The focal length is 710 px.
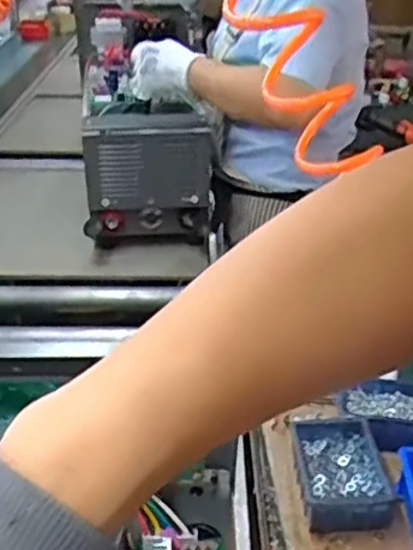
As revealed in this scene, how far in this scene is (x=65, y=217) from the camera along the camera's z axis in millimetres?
1586

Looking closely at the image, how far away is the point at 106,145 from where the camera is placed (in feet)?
4.494

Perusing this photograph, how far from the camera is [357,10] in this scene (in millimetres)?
1368

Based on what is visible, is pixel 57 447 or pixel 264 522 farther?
pixel 264 522

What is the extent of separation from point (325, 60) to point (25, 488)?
1.210 meters

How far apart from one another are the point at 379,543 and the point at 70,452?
61.6 cm

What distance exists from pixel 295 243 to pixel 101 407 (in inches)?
3.37

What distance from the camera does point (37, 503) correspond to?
187mm

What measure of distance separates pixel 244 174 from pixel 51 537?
4.163 feet

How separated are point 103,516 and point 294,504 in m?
0.620

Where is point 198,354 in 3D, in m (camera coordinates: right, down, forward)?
(-0.002, 0.025, 0.216)

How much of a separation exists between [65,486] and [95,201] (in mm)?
1253

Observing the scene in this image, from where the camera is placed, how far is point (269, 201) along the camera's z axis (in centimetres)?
137.5

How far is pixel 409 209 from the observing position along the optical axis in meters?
0.249

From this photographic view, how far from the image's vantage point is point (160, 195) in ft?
4.622

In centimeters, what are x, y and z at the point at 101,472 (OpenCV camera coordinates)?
(-3.0, 5.6, 19.6)

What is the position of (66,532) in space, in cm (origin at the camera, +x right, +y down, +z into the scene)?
(-3.8, 7.0, 18.5)

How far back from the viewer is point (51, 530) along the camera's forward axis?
0.603 feet

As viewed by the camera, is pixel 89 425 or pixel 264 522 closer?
pixel 89 425

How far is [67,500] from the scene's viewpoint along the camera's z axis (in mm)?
190
